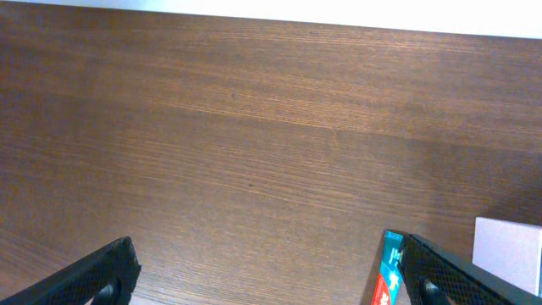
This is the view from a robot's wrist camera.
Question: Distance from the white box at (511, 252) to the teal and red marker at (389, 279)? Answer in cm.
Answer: 12.1

